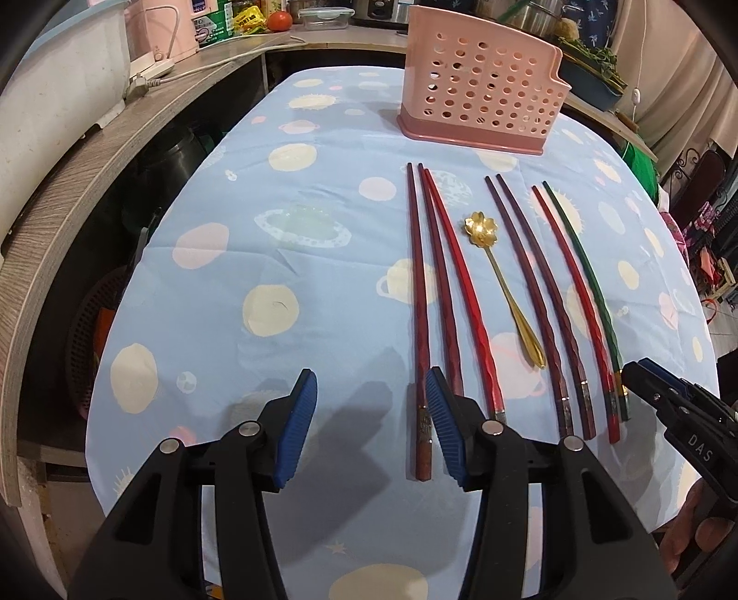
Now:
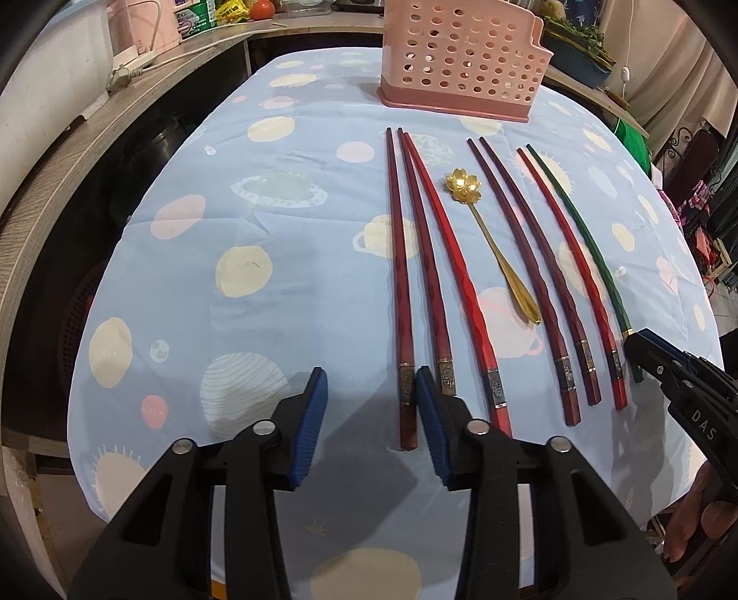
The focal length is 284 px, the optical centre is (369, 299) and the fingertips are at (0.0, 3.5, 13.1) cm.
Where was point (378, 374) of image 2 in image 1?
[397, 414]
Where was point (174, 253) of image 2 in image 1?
[197, 284]
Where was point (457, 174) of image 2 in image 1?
[476, 218]
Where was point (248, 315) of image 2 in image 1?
[275, 356]
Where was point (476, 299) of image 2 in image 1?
[488, 345]
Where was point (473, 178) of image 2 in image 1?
[490, 222]
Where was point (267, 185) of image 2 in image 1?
[291, 221]
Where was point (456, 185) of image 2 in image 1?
[475, 230]
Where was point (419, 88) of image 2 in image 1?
[440, 121]
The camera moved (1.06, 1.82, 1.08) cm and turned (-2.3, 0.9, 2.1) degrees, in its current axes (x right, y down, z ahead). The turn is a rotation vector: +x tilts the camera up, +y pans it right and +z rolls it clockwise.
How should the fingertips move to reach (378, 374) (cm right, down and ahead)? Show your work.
Same point in image 1: (397, 414)
Lens distortion: too large to triangulate
Depth by eye ≈ 12.9 cm
Right of the camera = (x − centre x) × depth / focal length = (378 − 369) × 12.9 / 284 = 0.4 cm
Down from the camera = (y − centre y) × depth / focal length = (374 − 299) × 12.9 / 284 = 3.4 cm
From the fingertips = (right, down, depth) − fingertips = (0.4, 3.4, 12.9) − (0.0, 3.5, 13.1) = (0.4, -0.1, -0.2) cm
Would the fingertips close on that exact spot? yes
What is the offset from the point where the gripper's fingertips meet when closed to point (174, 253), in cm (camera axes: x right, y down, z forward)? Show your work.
Same point in image 1: (197, 284)
Lens distortion: too large to triangulate
Depth by eye ≈ 15.3 cm
Right of the camera ≈ -12.9 cm
Down from the camera ≈ -3.0 cm
From the fingertips = (right, down, depth) − fingertips = (-12.9, -3.0, 15.3) − (0.0, 3.5, 13.1) = (-12.9, -6.5, 2.2) cm
Would the fingertips close on that exact spot? no
